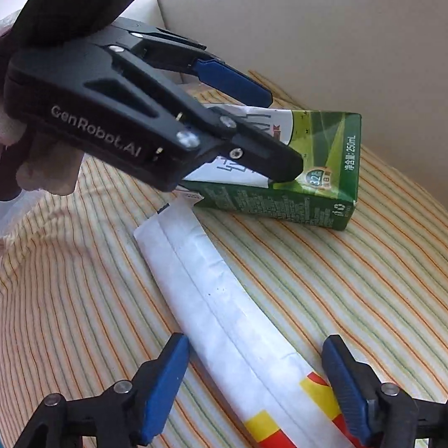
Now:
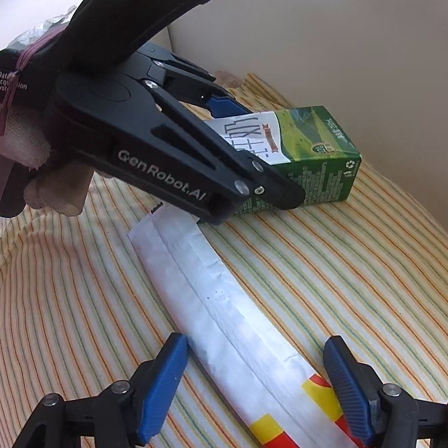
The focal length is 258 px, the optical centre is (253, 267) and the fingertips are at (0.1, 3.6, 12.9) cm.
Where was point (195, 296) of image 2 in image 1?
[197, 292]
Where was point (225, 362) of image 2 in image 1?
[223, 357]
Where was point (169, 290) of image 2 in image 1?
[172, 286]
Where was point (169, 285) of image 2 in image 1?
[171, 281]
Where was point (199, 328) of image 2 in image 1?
[200, 324]
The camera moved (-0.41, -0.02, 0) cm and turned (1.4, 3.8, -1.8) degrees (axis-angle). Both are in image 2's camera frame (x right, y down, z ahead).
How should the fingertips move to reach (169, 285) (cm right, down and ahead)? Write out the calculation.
In image 1: (171, 281)
Lens distortion: too large to triangulate
Depth by eye ≈ 13.5 cm
Right of the camera ≈ -4.6 cm
Down from the camera ≈ 1.0 cm
Offset = (right, down, depth) − fingertips = (-4.6, 1.0, 13.5) − (0.1, 3.6, 12.9) = (-4.7, -2.6, 0.6) cm
Between the fingers? no
